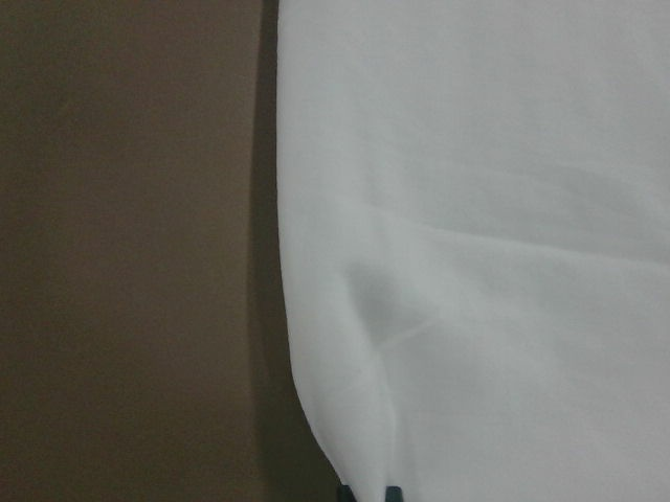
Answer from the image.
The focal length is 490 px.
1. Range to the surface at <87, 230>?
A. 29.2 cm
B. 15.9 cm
B. 15.9 cm
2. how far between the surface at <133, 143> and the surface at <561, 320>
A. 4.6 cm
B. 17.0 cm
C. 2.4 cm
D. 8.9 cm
B. 17.0 cm
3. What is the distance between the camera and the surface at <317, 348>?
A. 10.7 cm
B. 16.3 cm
B. 16.3 cm
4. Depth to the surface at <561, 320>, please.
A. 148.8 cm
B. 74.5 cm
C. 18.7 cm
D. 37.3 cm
C. 18.7 cm
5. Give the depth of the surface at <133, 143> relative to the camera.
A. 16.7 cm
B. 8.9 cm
A. 16.7 cm
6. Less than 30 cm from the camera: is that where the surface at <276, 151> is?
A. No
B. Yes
B. Yes
